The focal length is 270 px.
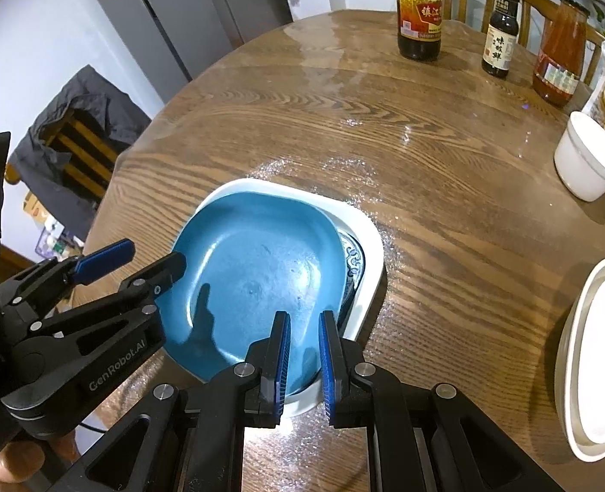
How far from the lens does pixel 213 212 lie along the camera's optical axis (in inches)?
7.57

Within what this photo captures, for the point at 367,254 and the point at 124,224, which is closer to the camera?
the point at 367,254

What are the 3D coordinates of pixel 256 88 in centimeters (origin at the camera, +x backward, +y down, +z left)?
(-31.5, -21.8, 6.4)

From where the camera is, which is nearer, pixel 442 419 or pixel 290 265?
pixel 442 419

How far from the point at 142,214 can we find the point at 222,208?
13.9 centimetres

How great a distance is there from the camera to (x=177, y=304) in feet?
0.571

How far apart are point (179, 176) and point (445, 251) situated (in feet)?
0.898

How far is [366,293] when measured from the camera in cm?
14.9

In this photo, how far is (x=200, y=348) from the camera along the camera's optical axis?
6.32 inches

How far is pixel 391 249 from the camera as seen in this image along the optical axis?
0.186m

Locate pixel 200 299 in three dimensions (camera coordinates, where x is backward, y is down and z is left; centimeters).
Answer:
(-18.2, 3.9, 7.5)

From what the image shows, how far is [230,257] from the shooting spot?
191 mm

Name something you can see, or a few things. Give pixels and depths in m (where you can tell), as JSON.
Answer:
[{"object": "smaller soy sauce bottle", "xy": [499, 38]}, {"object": "blue plate", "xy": [256, 283], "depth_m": 0.179}, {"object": "dark vinegar bottle", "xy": [420, 12]}, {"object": "white cup", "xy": [588, 158]}, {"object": "white square dish", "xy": [373, 236], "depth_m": 0.163}, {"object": "blue-patterned plate", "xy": [353, 257], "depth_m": 0.173}]

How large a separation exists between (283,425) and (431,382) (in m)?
0.103

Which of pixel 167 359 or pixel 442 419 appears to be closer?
pixel 442 419

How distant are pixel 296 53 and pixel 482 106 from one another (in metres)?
0.288

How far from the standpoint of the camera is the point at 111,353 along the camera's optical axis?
75 millimetres

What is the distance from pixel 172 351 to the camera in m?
0.152
